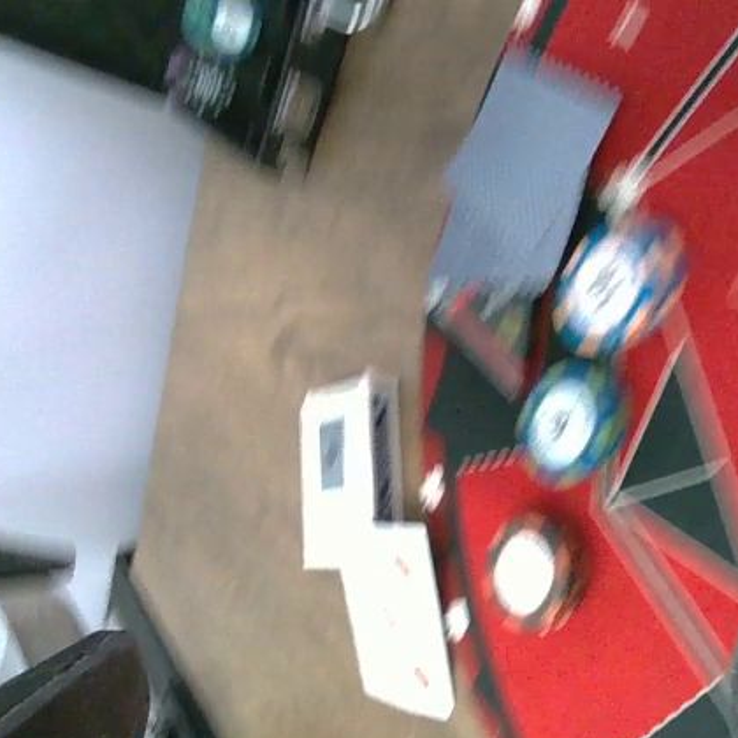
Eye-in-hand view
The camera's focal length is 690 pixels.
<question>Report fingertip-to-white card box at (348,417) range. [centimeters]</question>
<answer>25.9</answer>
